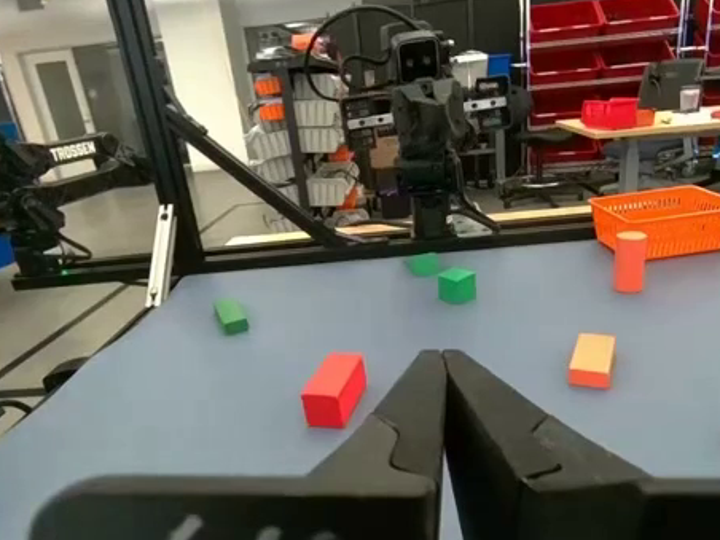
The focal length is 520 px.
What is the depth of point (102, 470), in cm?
36.0
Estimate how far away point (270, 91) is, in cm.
256.4
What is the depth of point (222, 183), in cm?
537.4
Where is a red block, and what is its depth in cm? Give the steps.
Location: (335, 387)
Edges: (315, 426), (353, 354)
Size in pixels = sqrt((353 - 315)^2 + (426 - 354)^2) = 81 px
Real size ≈ 6.4 cm
Distance = focal length * real size / size in pixels = 520 * 6.4 / 81 = 41.1 cm
